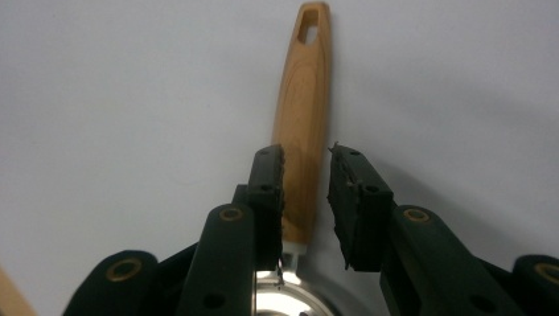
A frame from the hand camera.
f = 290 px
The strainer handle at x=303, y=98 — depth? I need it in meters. 0.138
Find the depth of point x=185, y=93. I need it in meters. 0.162
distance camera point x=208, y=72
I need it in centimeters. 16.2
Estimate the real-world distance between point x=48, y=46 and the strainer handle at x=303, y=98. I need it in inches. 7.4
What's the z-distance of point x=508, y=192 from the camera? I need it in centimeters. 11.8
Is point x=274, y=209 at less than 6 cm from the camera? no
